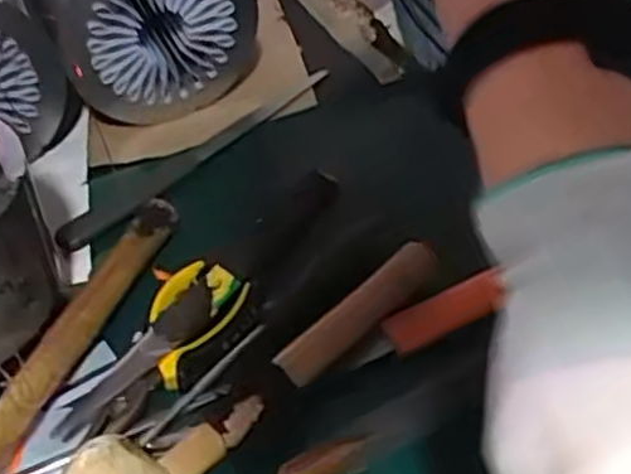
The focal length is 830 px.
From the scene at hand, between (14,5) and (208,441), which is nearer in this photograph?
(208,441)

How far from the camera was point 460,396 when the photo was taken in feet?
1.496

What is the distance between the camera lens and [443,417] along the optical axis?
448mm

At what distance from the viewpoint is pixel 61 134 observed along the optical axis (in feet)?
2.101

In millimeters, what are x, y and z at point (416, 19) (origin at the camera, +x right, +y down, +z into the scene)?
(130, -285, 1110)

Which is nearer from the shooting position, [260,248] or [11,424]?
[11,424]

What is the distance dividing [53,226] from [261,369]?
0.204m

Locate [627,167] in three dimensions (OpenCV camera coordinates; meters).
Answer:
(0.097, -0.022, 0.274)

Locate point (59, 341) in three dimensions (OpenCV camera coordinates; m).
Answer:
(-0.150, 0.061, 0.471)

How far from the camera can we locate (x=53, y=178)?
0.629 m

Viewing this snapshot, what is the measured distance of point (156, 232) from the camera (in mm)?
543

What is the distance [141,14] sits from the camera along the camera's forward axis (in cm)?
60.7

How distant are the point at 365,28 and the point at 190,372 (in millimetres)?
427

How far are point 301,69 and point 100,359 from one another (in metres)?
0.338

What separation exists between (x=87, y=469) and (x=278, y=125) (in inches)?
13.95

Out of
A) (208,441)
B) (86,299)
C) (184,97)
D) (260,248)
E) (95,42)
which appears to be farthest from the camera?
(184,97)

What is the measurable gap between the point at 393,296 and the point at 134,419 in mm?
169

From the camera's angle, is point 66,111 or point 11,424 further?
point 66,111

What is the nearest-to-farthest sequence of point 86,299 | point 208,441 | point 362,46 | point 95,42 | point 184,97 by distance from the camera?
point 208,441 → point 86,299 → point 95,42 → point 184,97 → point 362,46

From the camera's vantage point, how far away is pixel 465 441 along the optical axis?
0.442m

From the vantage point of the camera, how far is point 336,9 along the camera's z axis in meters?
0.811

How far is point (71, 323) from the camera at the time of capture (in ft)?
1.571

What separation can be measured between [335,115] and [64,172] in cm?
22.1
